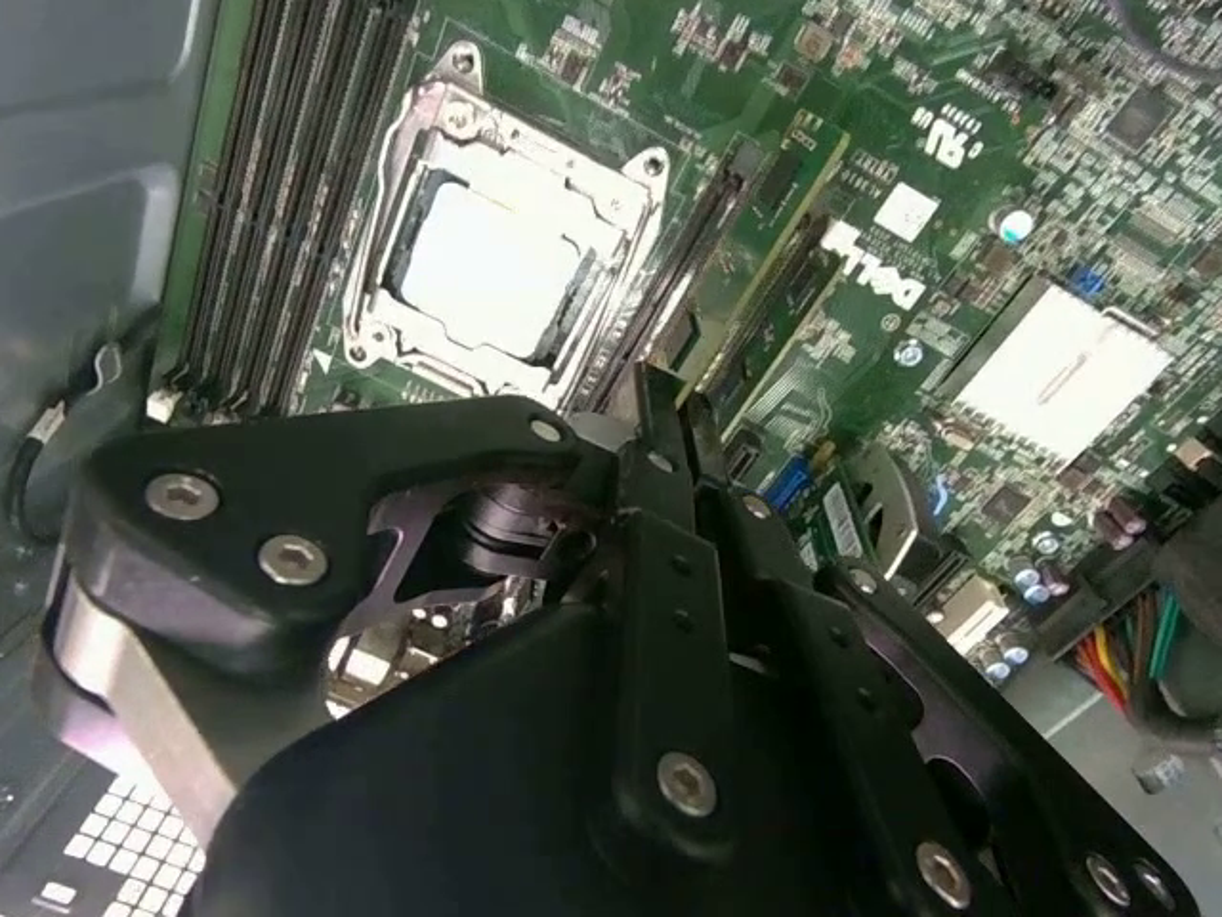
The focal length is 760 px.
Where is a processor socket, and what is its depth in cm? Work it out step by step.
Location: (506, 243)
Edges: (379, 194), (640, 266)
Apparent size = sqrt((640 - 379)^2 + (266 - 194)^2) = 271 px
Physical size ≈ 7.6 cm
Depth = focal length * physical size / apparent size = 760 * 7.6 / 271 = 21.3 cm
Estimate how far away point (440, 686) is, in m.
0.070
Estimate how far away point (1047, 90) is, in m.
0.187
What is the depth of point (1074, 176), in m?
0.197
